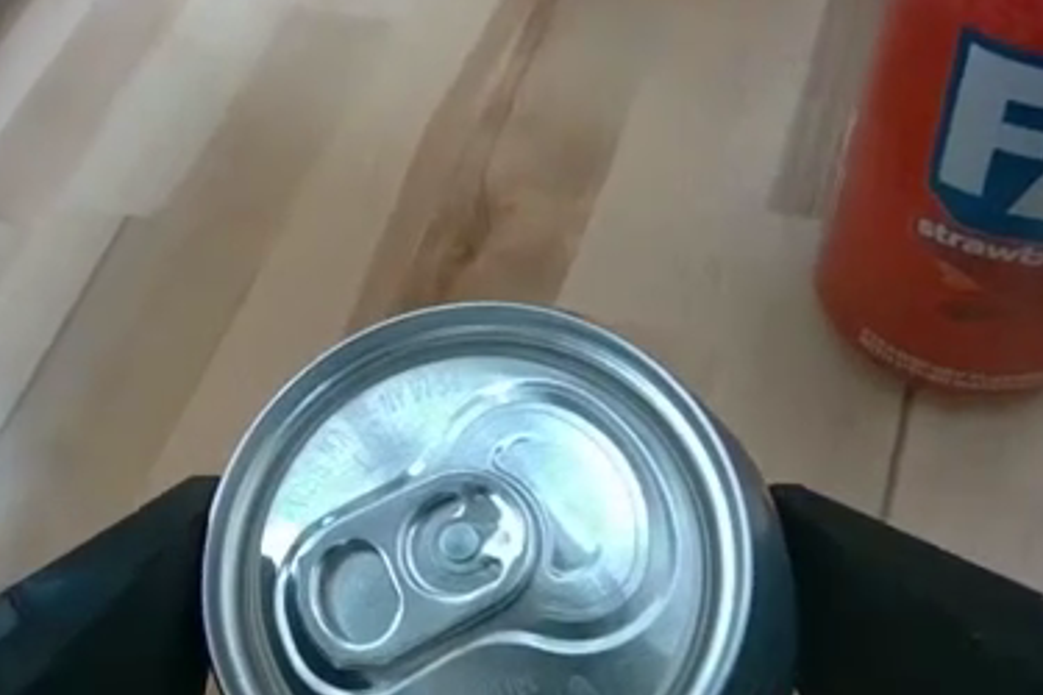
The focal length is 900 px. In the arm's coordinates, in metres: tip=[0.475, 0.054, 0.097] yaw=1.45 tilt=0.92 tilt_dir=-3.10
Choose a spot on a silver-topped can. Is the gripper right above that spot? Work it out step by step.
Silver-topped can: at (476, 585)
Spot straight below the gripper: (497, 520)
Error right in the picture ≈ 0.001 m
Error up in the picture ≈ -0.015 m
Picture right, in the arm's axes = (cos(yaw), sin(yaw)) = (cos(1.45), sin(1.45)) = (0.121, 0.993)
Picture up, in the arm's axes = (-sin(yaw), cos(yaw)) = (-0.993, 0.121)
Move = error right × picture right + error up × picture up = 0.001 × (0.121, 0.993) + (-0.015) × (-0.993, 0.121) = (0.015, -0.001) m
Goal = tip + move = (0.475, 0.054) + (0.015, -0.001) = (0.490, 0.053) m
Length of the move = √(0.015² + (-0.001)²) = 0.015 m
Lined up (within 0.02 m)? 0.015 < 0.02, so yes
